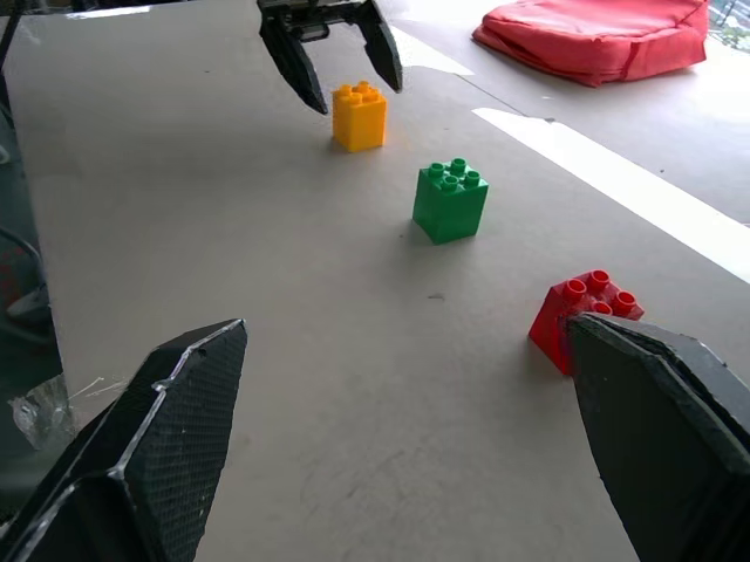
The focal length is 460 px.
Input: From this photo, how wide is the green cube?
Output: 4.0 centimetres.
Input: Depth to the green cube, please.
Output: 26.4 centimetres.
